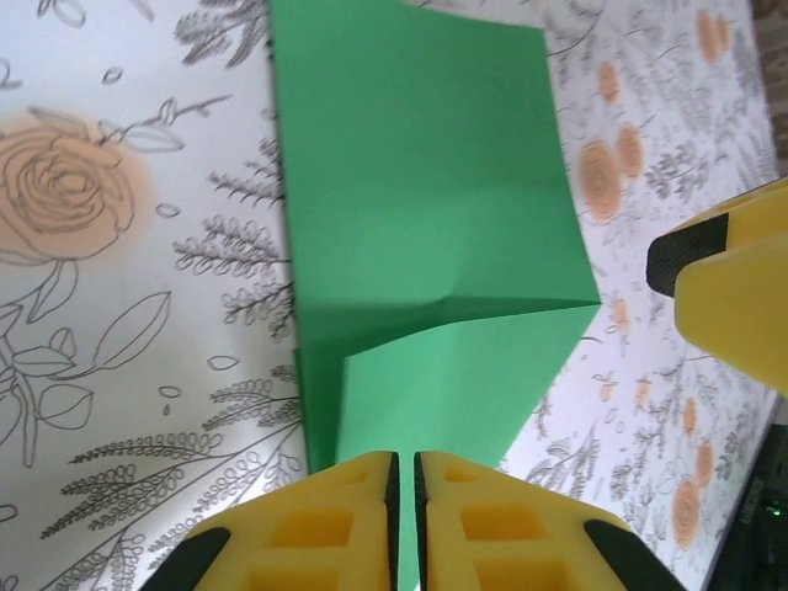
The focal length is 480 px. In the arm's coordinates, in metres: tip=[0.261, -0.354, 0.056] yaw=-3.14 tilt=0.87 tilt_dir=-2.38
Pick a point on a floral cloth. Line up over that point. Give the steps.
Floral cloth: pixel (152, 415)
Where the gripper would land: (305, 441)
Gap right in the image ≈ -0.036 m
Gap up in the image ≈ 0.010 m
Image right, in the arm's axes = (cos(yaw), sin(yaw)) = (cos(-3.14), sin(-3.14)) = (-1.000, -0.002)
Image up, in the arm's axes = (-sin(yaw), cos(yaw)) = (0.002, -1.000)
Move = gap right × image right + gap up × image up = -0.036 × (-1.000, -0.002) + 0.010 × (0.002, -1.000) = (0.036, -0.010) m
New position = tip + move = (0.261, -0.354) + (0.036, -0.010) = (0.297, -0.364) m
Length of the move = √(0.036² + (-0.010)²) = 0.037 m
Already lined up (within 0.02 m)? 0.037 ≥ 0.02, so no
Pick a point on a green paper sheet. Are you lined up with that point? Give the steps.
Green paper sheet: pixel (447, 298)
Where the gripper would land: (305, 441)
Gap right in the image ≈ 0.048 m
Gap up in the image ≈ 0.039 m
Image right, in the arm's axes = (cos(yaw), sin(yaw)) = (cos(-3.14), sin(-3.14)) = (-1.000, -0.002)
Image up, in the arm's axes = (-sin(yaw), cos(yaw)) = (0.002, -1.000)
Move = gap right × image right + gap up × image up = 0.048 × (-1.000, -0.002) + 0.039 × (0.002, -1.000) = (-0.048, -0.039) m
New position = tip + move = (0.261, -0.354) + (-0.048, -0.039) = (0.213, -0.393) m
Length of the move = √((-0.048)² + (-0.039)²) = 0.062 m
Lined up (within 0.02 m)? 0.062 ≥ 0.02, so no
